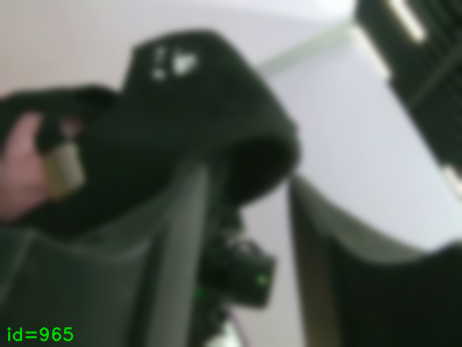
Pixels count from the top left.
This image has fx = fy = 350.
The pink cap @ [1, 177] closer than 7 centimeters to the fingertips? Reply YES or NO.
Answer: NO
